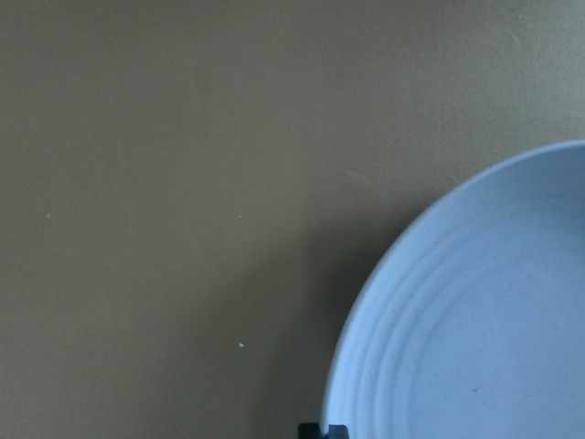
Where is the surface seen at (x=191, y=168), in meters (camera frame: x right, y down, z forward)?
(-0.042, -0.022, 0.176)

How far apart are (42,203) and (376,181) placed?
0.14 meters

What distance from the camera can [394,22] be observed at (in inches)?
7.42

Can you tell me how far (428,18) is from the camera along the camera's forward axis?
19.1 cm

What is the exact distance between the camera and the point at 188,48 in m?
0.17

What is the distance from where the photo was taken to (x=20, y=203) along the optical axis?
16.6 centimetres

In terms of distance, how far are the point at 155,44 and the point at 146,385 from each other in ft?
0.46

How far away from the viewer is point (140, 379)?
17.5 centimetres

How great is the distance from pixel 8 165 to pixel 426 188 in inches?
6.85

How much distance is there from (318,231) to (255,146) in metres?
0.05

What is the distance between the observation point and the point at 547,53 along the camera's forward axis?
20.1 cm

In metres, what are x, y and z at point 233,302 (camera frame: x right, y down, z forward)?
(-0.025, 0.034, 0.181)

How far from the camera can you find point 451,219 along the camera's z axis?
0.17 metres

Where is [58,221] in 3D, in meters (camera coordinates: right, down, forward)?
(-0.093, 0.000, 0.168)

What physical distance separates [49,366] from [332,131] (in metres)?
0.15

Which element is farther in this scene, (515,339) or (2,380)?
(515,339)

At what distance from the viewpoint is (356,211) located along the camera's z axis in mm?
188

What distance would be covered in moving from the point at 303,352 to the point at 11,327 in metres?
0.12

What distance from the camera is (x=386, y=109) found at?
0.621 ft
